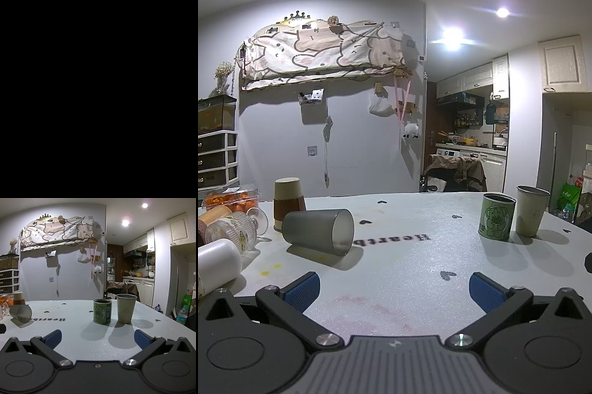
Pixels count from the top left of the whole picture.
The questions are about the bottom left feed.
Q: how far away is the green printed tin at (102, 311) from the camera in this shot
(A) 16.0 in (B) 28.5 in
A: A
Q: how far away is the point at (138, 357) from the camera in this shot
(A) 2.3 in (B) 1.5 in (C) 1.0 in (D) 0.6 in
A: A
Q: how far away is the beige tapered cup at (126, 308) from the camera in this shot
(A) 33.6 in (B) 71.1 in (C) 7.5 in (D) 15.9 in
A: D
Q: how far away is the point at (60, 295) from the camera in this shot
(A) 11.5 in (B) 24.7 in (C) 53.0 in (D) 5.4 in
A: C
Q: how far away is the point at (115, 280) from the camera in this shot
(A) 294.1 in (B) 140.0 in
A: B
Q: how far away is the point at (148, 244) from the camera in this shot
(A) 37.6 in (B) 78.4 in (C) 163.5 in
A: B
